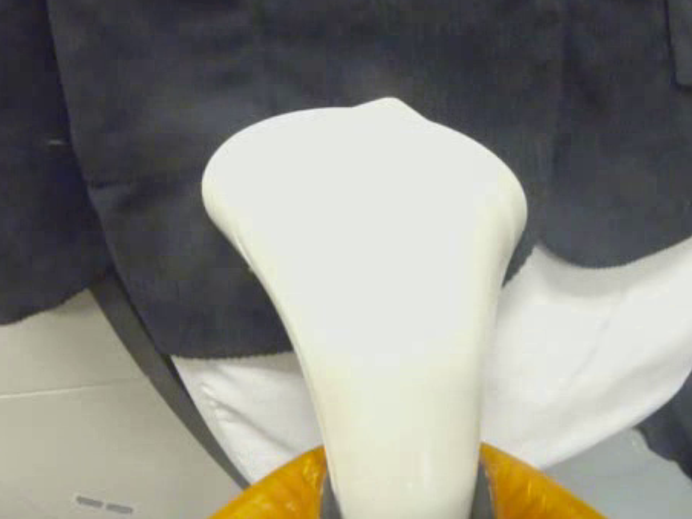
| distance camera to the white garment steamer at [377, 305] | 12.5 centimetres. |
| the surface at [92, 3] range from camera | 12.9 centimetres. |
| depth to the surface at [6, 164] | 15.9 centimetres. |
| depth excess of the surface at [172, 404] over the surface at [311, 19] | 15.9 centimetres. |
